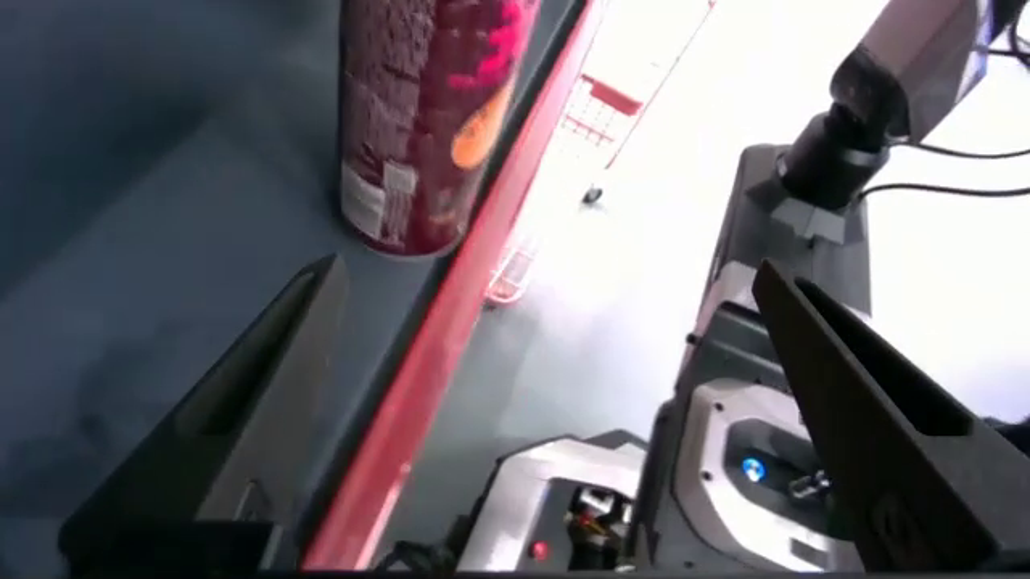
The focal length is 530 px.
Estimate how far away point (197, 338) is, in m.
0.209
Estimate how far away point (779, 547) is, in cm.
37.8
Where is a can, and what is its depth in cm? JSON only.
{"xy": [430, 50], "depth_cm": 17.2}
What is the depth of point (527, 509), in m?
0.940
